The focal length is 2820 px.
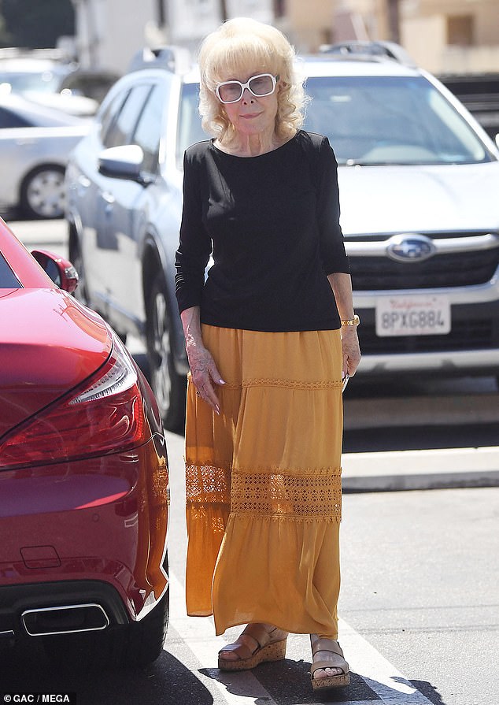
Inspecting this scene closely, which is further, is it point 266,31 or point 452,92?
point 452,92

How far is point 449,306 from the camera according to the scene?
12.8 metres

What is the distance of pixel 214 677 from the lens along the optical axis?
7613 millimetres

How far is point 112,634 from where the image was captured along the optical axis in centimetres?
713

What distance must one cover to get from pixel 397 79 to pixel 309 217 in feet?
27.4

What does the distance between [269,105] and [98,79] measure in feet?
180

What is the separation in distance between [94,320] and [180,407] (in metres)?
5.97

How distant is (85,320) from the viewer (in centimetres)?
718

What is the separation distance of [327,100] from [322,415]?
24.8 feet

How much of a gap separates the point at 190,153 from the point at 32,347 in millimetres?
1274

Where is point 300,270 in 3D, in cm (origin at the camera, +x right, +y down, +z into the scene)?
(13, -21, 732)

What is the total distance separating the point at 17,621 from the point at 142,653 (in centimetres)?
109

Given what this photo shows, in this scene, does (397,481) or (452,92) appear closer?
(397,481)

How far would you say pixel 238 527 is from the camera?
7379mm

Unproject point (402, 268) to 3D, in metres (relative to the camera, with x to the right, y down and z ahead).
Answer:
(0.69, -0.38, 12.71)

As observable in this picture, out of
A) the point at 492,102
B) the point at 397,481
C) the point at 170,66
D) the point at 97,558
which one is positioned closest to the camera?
the point at 97,558

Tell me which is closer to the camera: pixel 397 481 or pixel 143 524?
pixel 143 524

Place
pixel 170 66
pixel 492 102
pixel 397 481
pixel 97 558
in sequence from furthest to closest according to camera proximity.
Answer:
1. pixel 492 102
2. pixel 170 66
3. pixel 397 481
4. pixel 97 558

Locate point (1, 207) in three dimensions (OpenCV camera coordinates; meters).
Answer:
(-3.12, -1.82, 35.44)

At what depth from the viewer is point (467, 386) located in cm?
1535

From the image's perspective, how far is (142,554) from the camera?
6586mm

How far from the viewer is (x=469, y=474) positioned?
1173 centimetres

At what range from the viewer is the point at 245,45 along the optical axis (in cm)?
722
